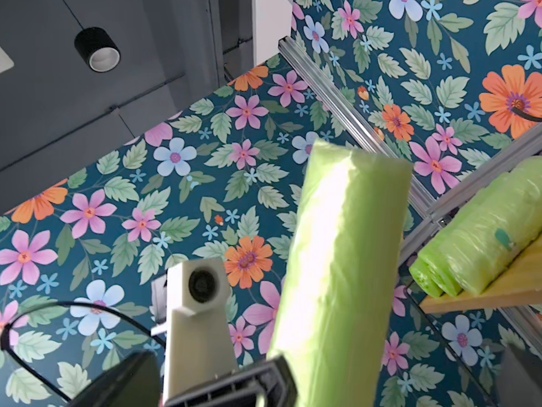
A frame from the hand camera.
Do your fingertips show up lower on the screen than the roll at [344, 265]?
Yes
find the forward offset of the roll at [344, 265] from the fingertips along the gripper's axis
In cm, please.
About 5.4 cm
